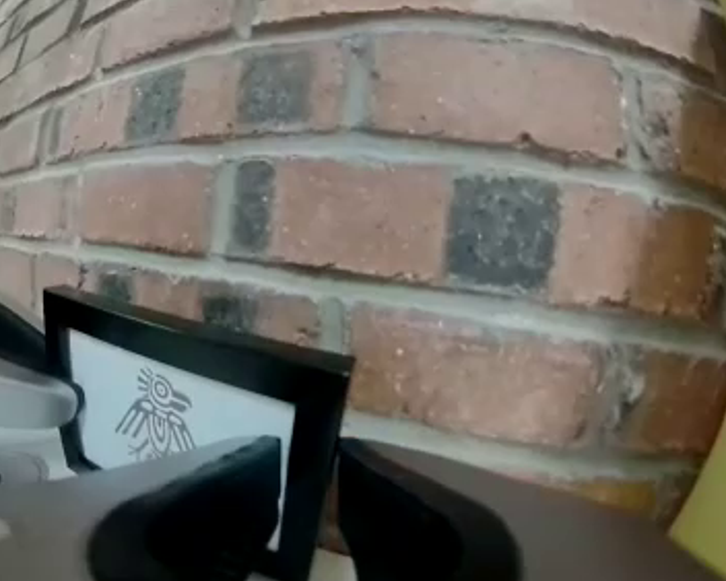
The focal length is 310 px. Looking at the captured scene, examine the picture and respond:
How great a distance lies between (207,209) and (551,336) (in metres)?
0.160

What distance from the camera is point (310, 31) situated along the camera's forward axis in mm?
119

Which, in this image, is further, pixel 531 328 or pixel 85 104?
pixel 85 104

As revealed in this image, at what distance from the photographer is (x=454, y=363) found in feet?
0.399

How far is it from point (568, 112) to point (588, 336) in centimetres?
8.7

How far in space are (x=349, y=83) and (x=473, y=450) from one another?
164 millimetres

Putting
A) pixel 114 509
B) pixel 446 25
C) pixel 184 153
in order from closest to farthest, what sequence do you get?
pixel 114 509, pixel 446 25, pixel 184 153

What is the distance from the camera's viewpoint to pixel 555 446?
4.58 inches

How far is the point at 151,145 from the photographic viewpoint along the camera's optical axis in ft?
0.457

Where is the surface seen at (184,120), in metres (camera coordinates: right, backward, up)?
(-0.091, -0.134, 0.091)

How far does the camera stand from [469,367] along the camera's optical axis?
0.396 ft

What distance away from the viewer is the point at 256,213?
0.430 feet

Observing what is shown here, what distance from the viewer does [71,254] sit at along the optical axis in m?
0.159

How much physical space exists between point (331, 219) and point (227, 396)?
8.1 cm

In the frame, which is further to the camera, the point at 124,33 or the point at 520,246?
the point at 124,33

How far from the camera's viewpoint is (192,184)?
13.6 cm

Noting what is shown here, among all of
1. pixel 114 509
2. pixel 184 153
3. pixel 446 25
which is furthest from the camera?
pixel 184 153

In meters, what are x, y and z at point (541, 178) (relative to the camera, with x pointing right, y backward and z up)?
(0.069, -0.110, 0.042)

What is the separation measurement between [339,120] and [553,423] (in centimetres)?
15.4

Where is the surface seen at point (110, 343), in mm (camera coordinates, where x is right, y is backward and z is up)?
(-109, -108, -24)

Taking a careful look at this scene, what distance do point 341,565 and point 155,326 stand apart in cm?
15.0

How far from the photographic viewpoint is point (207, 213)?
0.136m

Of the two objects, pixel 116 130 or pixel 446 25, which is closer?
pixel 446 25
